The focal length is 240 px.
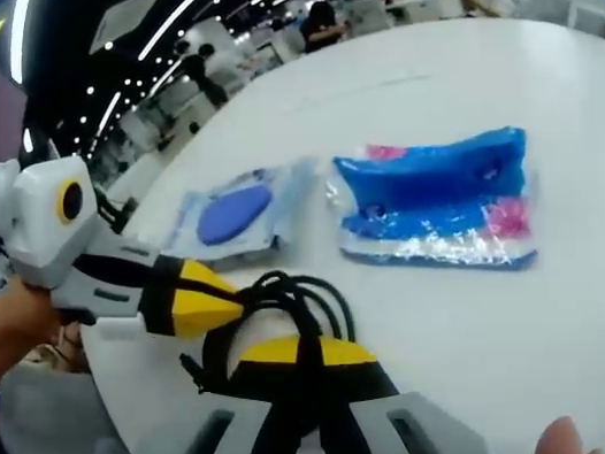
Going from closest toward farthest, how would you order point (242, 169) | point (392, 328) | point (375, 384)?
point (375, 384) < point (392, 328) < point (242, 169)

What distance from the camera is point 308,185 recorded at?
232mm

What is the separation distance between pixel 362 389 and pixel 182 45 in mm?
3876

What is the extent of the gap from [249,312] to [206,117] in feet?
15.637

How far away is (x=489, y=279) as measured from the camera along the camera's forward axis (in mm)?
102

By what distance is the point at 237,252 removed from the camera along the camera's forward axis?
204mm

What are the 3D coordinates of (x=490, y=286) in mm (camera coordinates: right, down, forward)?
(100, 32, 99)

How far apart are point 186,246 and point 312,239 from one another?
0.176 meters

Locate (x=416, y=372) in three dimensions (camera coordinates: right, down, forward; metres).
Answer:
(0.056, 0.071, 0.094)

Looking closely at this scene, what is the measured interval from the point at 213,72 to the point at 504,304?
3352 millimetres

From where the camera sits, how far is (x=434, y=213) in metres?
0.139

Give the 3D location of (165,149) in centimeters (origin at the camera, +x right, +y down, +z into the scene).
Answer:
(-291.5, -164.1, 441.7)

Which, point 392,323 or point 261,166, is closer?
point 392,323

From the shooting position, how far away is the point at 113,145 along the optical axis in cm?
374.4

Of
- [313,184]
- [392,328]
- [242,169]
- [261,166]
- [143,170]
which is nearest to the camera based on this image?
[392,328]

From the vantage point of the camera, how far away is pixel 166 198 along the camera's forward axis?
0.477 metres

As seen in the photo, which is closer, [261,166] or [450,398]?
[450,398]

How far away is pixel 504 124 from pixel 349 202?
17.5 cm

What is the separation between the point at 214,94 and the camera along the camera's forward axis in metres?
3.036

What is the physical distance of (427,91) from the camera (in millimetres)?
245

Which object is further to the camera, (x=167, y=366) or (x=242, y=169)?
(x=242, y=169)

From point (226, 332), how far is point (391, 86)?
1.180ft

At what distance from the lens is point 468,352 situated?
0.284 feet
